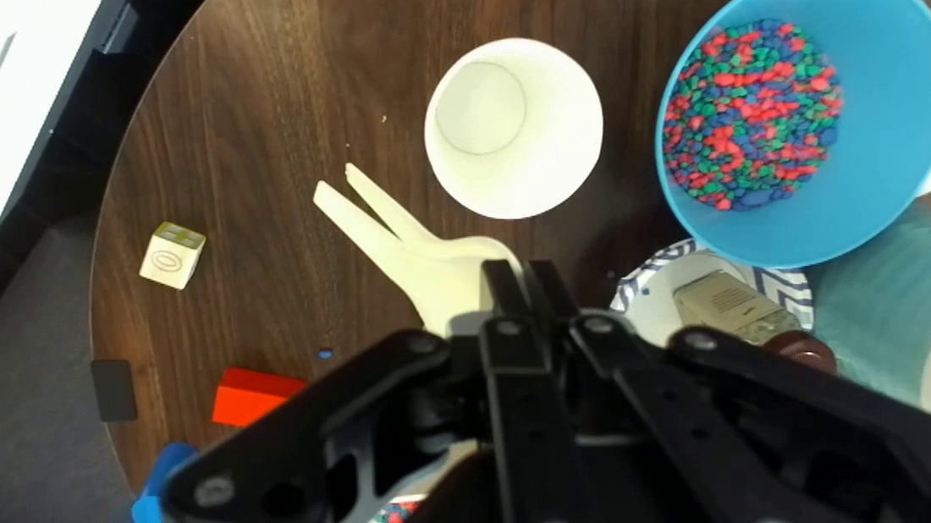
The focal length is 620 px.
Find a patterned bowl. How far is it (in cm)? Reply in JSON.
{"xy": [652, 308], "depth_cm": 45.8}
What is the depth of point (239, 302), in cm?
45.1
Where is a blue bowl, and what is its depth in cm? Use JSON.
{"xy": [892, 108], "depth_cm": 39.6}
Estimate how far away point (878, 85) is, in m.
0.399
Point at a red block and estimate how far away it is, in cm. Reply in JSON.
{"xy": [254, 396], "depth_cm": 44.3}
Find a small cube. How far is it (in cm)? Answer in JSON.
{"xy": [172, 257], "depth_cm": 40.5}
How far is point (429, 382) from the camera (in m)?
0.116
